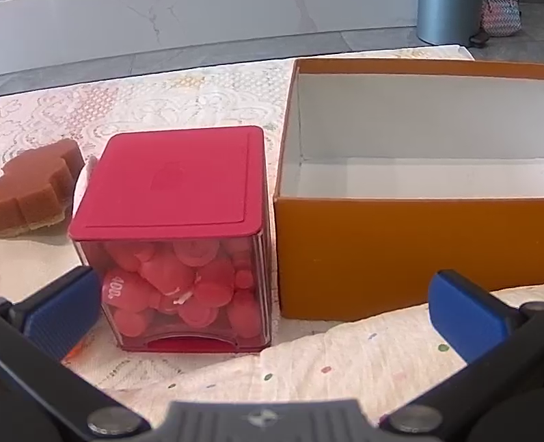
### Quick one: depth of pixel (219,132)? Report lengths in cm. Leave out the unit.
35

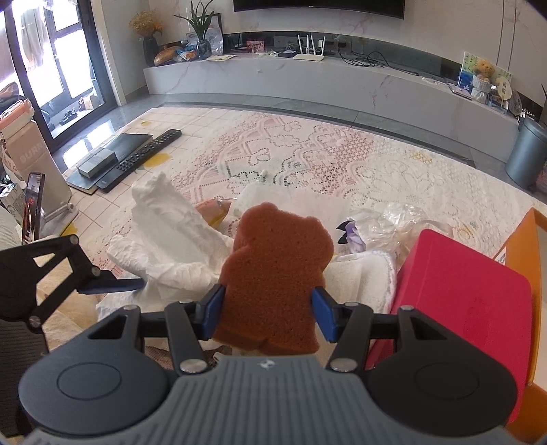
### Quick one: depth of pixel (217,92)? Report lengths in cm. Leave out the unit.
178

